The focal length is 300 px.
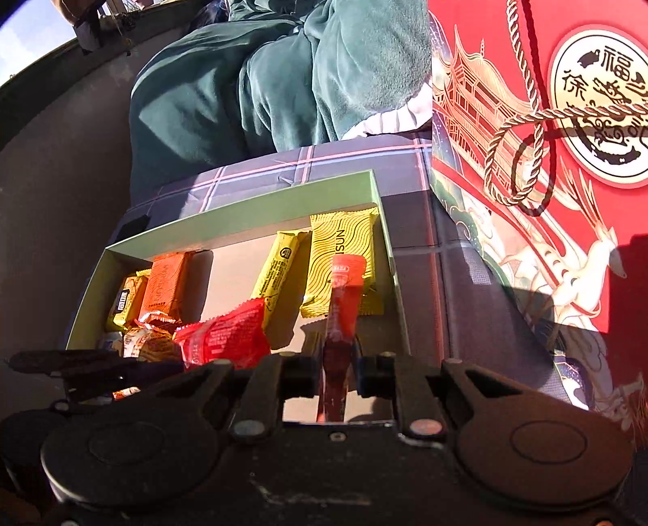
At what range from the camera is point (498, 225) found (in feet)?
0.693

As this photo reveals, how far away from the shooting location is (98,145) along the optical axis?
2.790ft

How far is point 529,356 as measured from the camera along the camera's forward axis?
19.4 cm

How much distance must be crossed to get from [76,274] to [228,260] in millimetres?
924

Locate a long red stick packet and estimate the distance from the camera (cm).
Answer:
[342, 308], 13.4 cm

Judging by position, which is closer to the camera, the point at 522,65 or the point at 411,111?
the point at 522,65

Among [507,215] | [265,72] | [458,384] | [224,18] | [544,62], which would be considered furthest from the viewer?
[224,18]

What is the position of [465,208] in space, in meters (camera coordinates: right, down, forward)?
(0.117, -0.052, 0.254)

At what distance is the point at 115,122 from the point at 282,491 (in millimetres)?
1434

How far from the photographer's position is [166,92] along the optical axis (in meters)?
0.476

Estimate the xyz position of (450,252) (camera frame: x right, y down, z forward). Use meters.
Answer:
(0.106, -0.012, 0.268)

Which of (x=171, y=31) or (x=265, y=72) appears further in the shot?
(x=171, y=31)

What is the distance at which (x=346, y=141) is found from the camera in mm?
415

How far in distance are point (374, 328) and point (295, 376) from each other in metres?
0.159

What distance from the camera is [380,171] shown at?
0.361 meters

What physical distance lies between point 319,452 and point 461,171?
24.7 cm

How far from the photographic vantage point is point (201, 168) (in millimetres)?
499

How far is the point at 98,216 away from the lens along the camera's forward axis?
35.03 inches

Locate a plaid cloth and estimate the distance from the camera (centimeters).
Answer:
(425, 227), 29.5 centimeters
